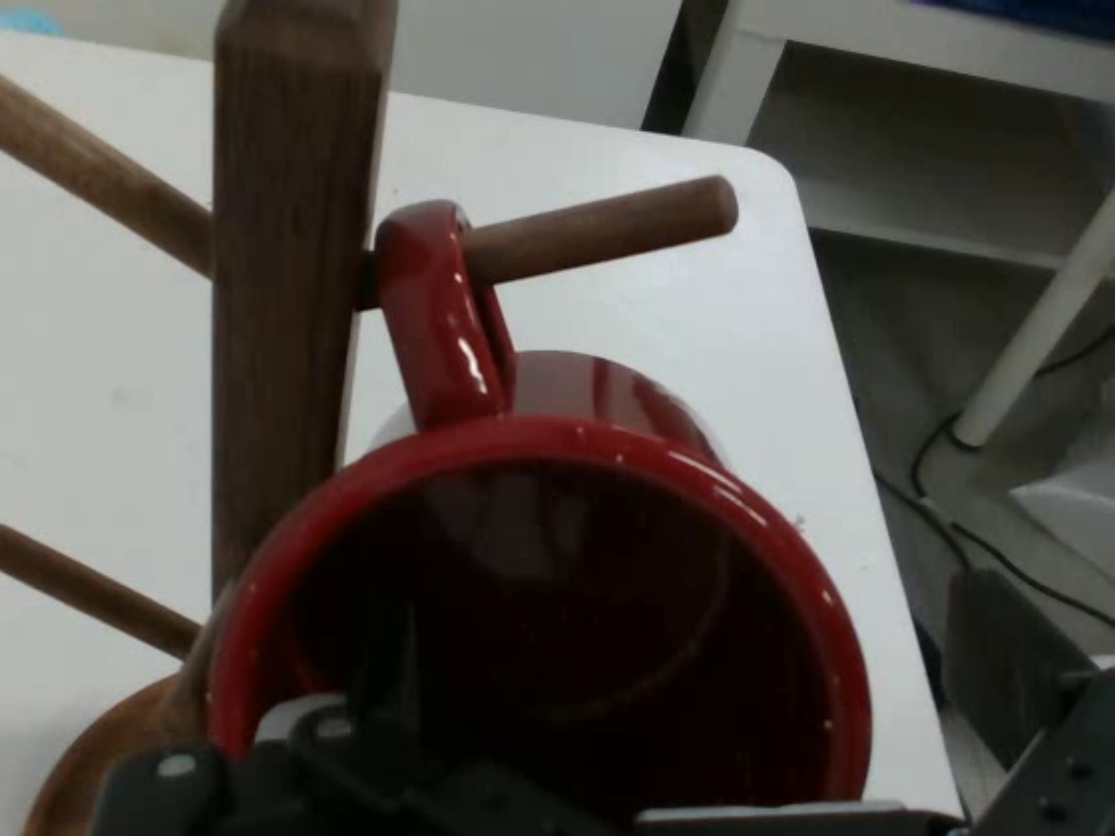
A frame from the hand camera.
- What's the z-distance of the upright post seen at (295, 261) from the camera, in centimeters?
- approx. 17.8 cm
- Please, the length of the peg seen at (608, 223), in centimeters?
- approx. 4.1 cm
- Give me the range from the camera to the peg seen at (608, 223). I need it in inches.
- approx. 7.1 in
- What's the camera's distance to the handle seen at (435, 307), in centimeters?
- approx. 18.0 cm
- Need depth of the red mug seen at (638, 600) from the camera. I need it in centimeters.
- approx. 24.7 cm
